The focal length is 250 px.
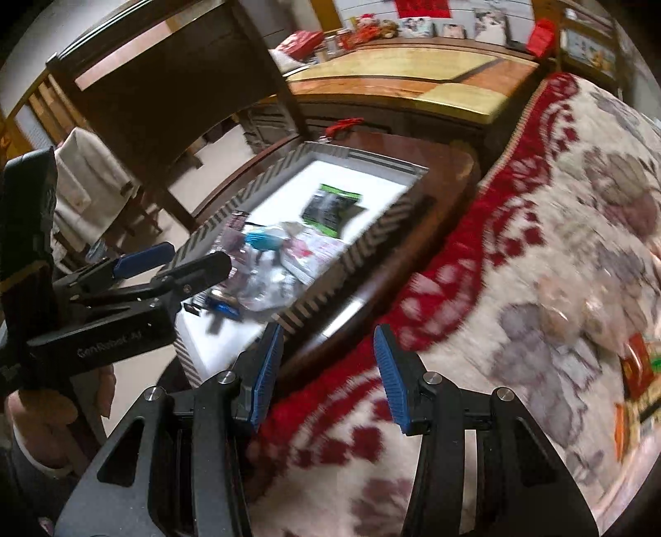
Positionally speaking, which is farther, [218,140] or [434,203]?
[218,140]

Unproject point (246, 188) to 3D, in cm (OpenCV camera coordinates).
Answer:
(-12.3, -12.5, 36.0)

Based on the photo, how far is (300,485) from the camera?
0.161 m

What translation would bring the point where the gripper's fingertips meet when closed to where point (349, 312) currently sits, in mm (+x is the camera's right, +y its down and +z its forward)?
(19, 2, 103)

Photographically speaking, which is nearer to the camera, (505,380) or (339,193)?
(505,380)

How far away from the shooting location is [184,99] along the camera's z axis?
1.074 feet

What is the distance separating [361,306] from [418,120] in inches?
18.93

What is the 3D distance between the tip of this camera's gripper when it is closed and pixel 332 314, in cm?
10.6

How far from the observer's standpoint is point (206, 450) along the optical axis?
0.047 metres

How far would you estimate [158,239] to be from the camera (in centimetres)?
132.9

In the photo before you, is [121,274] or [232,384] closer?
[232,384]

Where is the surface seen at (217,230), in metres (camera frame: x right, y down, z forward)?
(-0.167, -0.060, 0.360)

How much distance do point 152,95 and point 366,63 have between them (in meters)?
0.815

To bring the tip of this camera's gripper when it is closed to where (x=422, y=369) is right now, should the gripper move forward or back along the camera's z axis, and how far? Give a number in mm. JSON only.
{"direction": "back", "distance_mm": 44}

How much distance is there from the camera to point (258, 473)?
17.8 cm

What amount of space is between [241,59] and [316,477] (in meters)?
0.628

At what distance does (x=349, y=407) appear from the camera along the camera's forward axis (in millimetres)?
196

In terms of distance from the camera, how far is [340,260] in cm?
22.4

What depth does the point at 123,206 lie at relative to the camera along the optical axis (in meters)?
1.065

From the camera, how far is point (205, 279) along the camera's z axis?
0.411 ft

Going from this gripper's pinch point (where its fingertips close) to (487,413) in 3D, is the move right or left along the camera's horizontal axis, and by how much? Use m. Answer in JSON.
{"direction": "right", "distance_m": 0.052}

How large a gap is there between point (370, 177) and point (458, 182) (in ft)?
0.389

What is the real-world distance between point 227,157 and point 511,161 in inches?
75.01

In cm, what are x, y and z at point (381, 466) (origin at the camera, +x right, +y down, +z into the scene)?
(4.3, 15.6, 15.5)

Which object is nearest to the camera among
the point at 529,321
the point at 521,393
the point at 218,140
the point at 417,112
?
the point at 521,393

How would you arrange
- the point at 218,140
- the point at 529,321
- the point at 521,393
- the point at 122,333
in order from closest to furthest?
the point at 122,333
the point at 521,393
the point at 529,321
the point at 218,140

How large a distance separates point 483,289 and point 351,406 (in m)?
0.161
